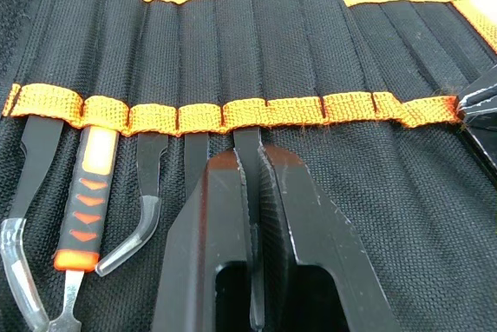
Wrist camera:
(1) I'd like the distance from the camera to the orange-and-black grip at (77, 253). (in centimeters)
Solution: 8.1 centimeters.
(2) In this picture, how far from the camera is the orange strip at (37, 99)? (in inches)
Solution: 3.9 inches.
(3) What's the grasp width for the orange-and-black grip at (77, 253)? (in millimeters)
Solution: 10 millimeters.
